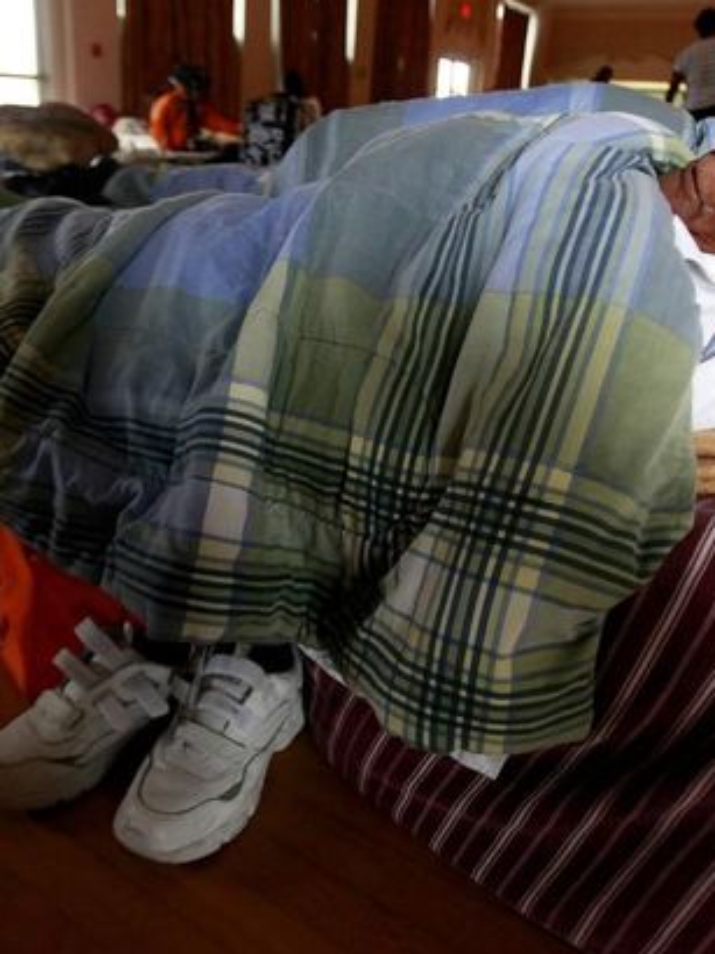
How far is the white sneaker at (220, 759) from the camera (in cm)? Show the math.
Edges: (295, 661), (177, 865)
True size across the line of sight ~ 27.5 cm
Size in pixels = sqrt((295 - 177)**2 + (865 - 661)**2) = 236 px
Focal length ~ 720 px
Depth = focal length * true size / size in pixels = 720 * 27.5 / 236 = 83.9 cm
